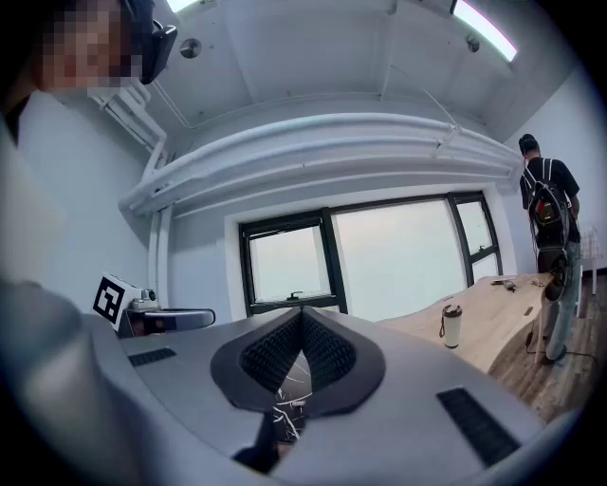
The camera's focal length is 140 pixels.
**Question:** Guess how far the point at (302, 249) is from the lens.
a) 70 centimeters
b) 144 centimeters
c) 206 centimeters
d) 101 centimeters
**Answer:** b

**Question:** So how far away from us is the point at (256, 162) in this picture?
a) 31 centimeters
b) 18 centimeters
c) 93 centimeters
d) 54 centimeters
**Answer:** c

**Question:** Distance of the point at (272, 233) from the lens?
a) 49 centimeters
b) 245 centimeters
c) 143 centimeters
d) 84 centimeters
**Answer:** c

**Question:** Compute the depth of the point at (281, 245) in camera coordinates.
a) 146 centimeters
b) 303 centimeters
**Answer:** a

**Question:** What is the true 3D distance from the point at (302, 249) to the point at (178, 279)?
a) 70 centimeters
b) 132 centimeters
c) 38 centimeters
d) 20 centimeters
**Answer:** b

**Question:** Is the point at (178, 279) less than 200 centimeters away from where the picture was taken?
a) No
b) Yes
**Answer:** b

**Question:** Using depth, how far is the point at (256, 162) from the point at (272, 233)?
a) 70 centimeters
b) 98 centimeters
**Answer:** a

**Question:** camera to the point at (382, 194) distance pls
a) 215 centimeters
b) 126 centimeters
c) 627 centimeters
d) 367 centimeters
**Answer:** b

